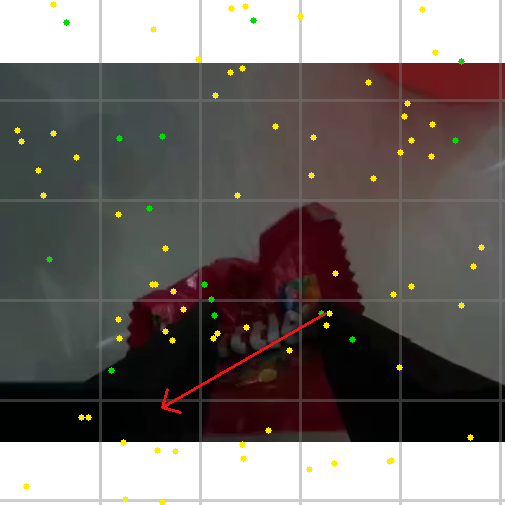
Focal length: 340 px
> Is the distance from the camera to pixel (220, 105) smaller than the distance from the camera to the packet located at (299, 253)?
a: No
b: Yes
a
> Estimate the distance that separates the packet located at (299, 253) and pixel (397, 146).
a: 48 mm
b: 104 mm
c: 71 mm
c
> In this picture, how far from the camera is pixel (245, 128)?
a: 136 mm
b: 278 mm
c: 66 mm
a
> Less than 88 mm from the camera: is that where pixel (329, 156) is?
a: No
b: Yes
a
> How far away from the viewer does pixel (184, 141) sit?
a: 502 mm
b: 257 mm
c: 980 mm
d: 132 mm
d
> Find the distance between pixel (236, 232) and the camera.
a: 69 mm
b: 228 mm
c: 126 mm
c
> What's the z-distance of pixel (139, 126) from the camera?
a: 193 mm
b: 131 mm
b
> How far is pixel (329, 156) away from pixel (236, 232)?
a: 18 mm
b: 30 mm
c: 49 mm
c
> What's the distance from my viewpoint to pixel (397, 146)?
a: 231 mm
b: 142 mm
b
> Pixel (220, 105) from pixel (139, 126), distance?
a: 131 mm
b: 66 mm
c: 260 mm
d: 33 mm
d
